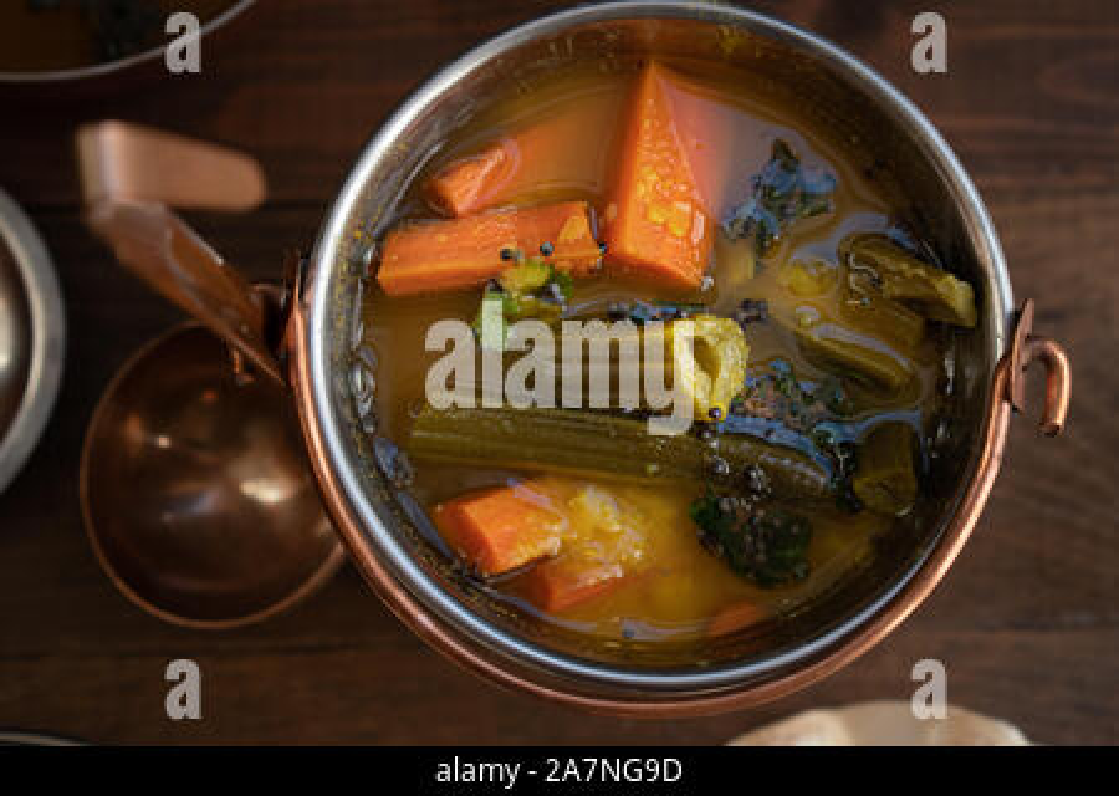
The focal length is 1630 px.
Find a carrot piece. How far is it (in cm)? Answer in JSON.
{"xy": [486, 247], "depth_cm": 28.9}
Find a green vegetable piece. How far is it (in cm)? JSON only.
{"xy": [603, 451], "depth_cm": 28.7}
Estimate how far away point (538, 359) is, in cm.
28.9
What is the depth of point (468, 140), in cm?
29.7
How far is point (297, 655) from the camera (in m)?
0.333
